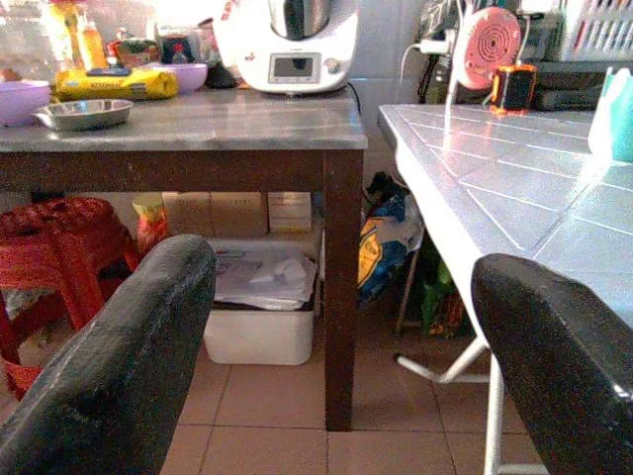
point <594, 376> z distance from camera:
6.1cm
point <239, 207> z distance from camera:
113.1cm
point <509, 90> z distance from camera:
73.5cm
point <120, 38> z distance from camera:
101.9cm
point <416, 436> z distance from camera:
91.6cm
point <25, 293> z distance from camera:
109.2cm
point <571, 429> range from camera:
6.7cm
